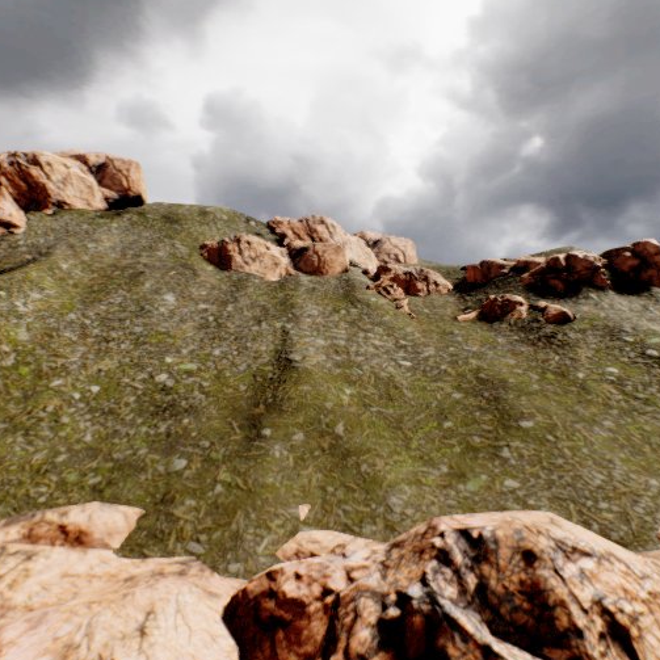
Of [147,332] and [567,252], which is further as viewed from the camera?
[567,252]

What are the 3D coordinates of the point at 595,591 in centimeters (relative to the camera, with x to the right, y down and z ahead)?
(983, 961, 1550)

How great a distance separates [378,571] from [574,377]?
3173 cm

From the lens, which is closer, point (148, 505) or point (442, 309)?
point (148, 505)

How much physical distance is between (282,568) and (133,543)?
477 inches

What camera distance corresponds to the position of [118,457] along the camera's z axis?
33.7m

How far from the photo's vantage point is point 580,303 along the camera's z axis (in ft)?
174

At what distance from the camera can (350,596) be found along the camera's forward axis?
17065 millimetres

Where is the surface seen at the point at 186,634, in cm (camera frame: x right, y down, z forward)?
(-532, 1144, 1723)

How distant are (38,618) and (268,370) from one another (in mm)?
27472

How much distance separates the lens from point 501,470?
29.1 meters

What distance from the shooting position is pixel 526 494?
26841 millimetres

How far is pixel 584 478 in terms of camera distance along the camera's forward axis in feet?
89.7

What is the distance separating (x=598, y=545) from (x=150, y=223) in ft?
269

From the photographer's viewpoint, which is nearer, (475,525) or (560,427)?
(475,525)

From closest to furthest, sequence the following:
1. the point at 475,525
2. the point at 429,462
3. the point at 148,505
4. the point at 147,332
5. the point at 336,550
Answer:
the point at 475,525
the point at 336,550
the point at 148,505
the point at 429,462
the point at 147,332

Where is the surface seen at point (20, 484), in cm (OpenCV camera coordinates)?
(-2088, 1038, 3114)

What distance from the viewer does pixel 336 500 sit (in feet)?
92.2

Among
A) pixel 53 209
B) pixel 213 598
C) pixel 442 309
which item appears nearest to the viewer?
pixel 213 598

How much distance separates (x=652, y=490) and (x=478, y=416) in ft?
41.6

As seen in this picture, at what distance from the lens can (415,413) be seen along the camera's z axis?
121 feet

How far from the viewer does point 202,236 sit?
264 ft

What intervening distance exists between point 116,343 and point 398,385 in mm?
31055
